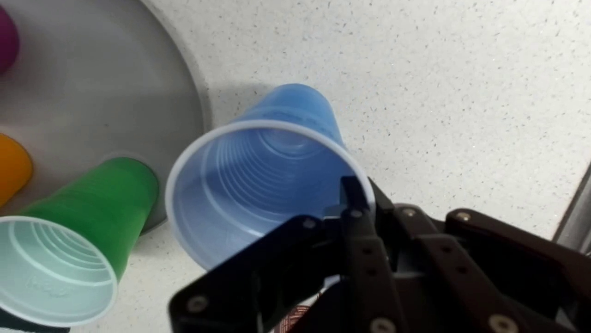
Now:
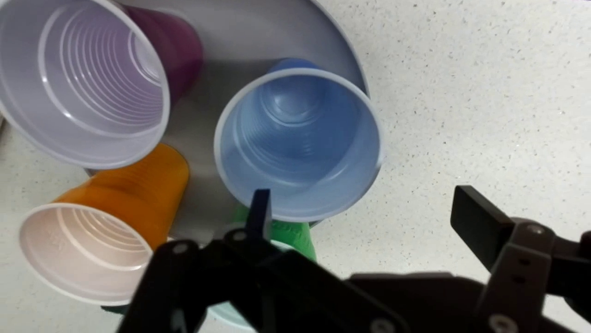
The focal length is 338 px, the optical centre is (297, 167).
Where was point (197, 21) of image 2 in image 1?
out of view
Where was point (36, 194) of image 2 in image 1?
out of view
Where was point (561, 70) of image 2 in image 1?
[392, 43]
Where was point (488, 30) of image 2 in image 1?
[308, 3]
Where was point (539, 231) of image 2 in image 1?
on the gripper
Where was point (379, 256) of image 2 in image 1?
hidden
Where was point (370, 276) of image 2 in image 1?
on the gripper
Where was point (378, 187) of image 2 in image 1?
hidden
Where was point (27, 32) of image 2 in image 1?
out of view
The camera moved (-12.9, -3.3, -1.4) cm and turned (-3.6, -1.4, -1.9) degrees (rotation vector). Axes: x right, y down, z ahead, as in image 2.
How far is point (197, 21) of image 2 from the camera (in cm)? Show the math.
Match in image 1: out of view, so can't triangulate
Estimated depth: about 26.4 cm
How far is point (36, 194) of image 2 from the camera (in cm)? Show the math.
Match in image 1: out of view, so can't triangulate
Estimated depth: about 34.8 cm
